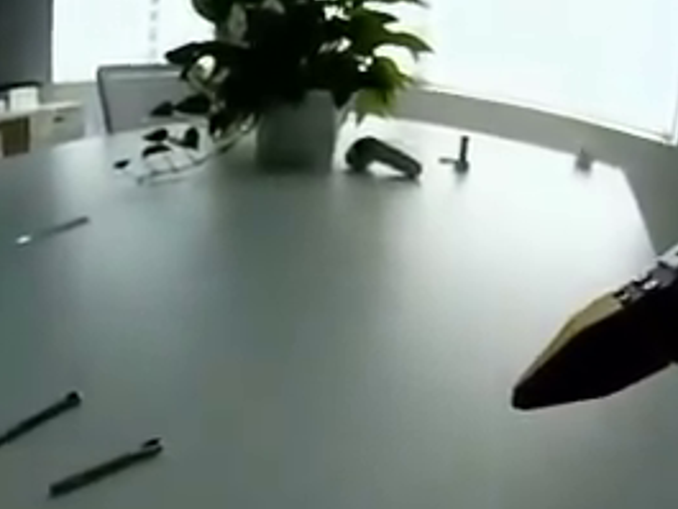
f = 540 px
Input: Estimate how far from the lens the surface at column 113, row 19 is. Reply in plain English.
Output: The surface at column 113, row 19 is at a depth of 10.9 feet.
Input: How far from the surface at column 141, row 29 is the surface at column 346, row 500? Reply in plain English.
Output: The straight-line distance between the surface at column 346, row 500 and the surface at column 141, row 29 is 12.0 feet.
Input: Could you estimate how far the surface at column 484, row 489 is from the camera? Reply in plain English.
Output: Along the camera's viewing axis, the surface at column 484, row 489 is 0.7 feet out.
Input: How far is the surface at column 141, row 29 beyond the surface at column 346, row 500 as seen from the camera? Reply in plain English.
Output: How much farther the surface at column 141, row 29 is than the surface at column 346, row 500 from the camera: 9.9 feet.
